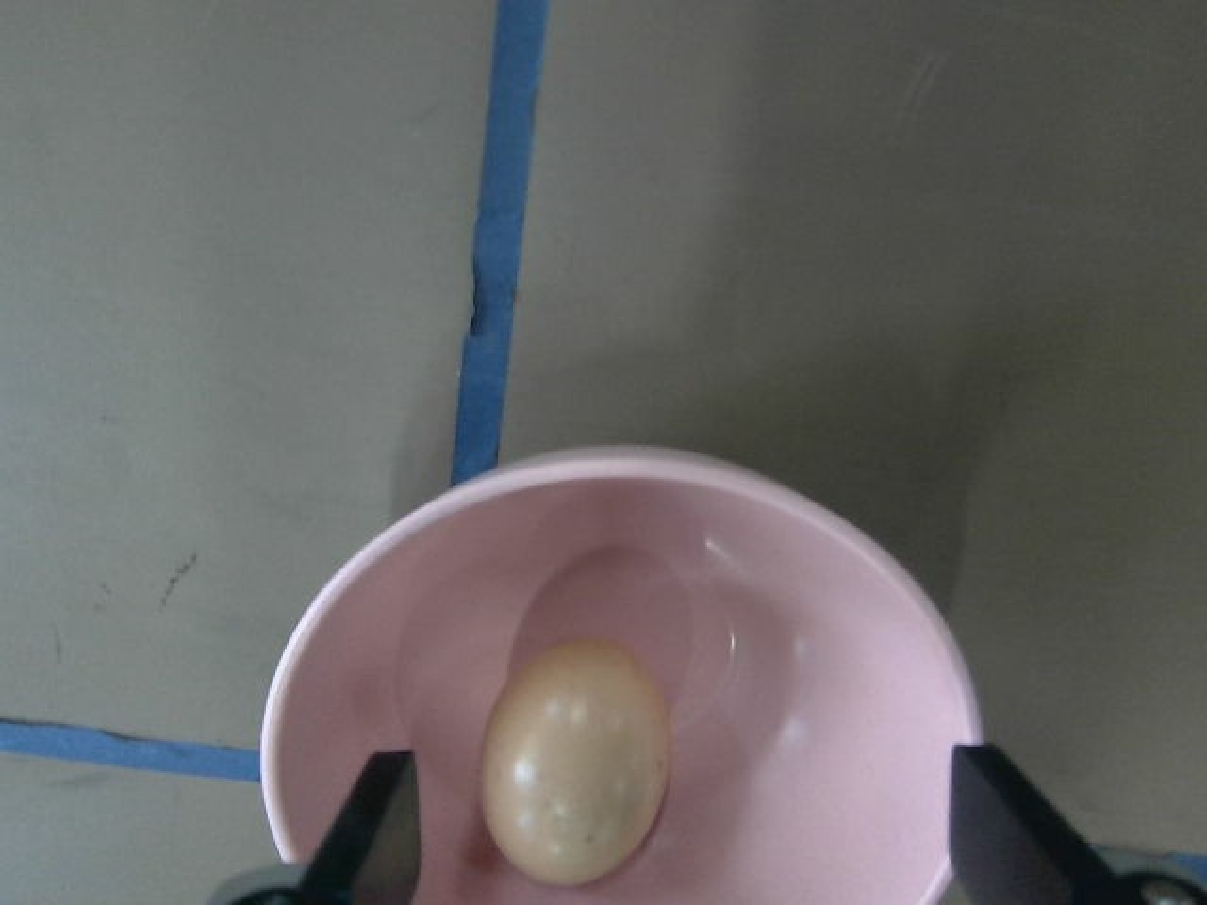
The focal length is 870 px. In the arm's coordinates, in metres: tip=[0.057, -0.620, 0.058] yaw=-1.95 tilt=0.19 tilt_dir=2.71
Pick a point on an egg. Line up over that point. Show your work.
Egg: at (576, 760)
Going straight down, the gripper lands at: (662, 630)
Gap right in the picture ≈ -0.020 m
Gap up in the picture ≈ -0.019 m
Picture right, in the arm's axes = (cos(yaw), sin(yaw)) = (cos(-1.95), sin(-1.95)) = (-0.370, -0.929)
Picture up, in the arm's axes = (-sin(yaw), cos(yaw)) = (0.929, -0.370)
Move = gap right × picture right + gap up × picture up = -0.020 × (-0.370, -0.929) + (-0.019) × (0.929, -0.370) = (-0.010, 0.026) m
Goal = tip + move = (0.057, -0.620) + (-0.010, 0.026) = (0.047, -0.594) m
Distance to move = √((-0.010)² + 0.026²) = 0.028 m
Lined up already (within 0.02 m)? 0.028 ≥ 0.02, so no
